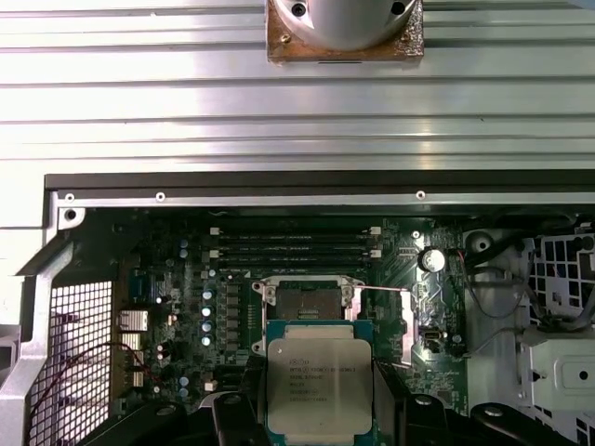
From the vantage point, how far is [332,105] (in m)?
0.374

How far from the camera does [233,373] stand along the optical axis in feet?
1.081

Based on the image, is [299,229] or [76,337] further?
[299,229]

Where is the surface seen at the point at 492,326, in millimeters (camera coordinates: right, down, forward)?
(184, 94, 345)

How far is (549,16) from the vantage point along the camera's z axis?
0.372m

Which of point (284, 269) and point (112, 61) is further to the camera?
point (112, 61)

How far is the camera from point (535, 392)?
250 millimetres

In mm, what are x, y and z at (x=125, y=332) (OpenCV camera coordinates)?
(-147, 90, 312)

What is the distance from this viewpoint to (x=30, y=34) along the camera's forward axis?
1.272ft

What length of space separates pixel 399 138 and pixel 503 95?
0.382 feet

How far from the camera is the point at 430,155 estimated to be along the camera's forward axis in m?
0.367

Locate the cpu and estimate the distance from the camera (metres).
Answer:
(319, 385), 0.147 metres

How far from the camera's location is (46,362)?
0.205m

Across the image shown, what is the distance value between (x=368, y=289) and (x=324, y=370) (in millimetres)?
196

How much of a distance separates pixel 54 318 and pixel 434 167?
342 millimetres

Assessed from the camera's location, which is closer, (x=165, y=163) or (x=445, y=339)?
(x=445, y=339)

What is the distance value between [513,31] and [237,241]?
352 mm

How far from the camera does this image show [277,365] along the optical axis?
14.9cm
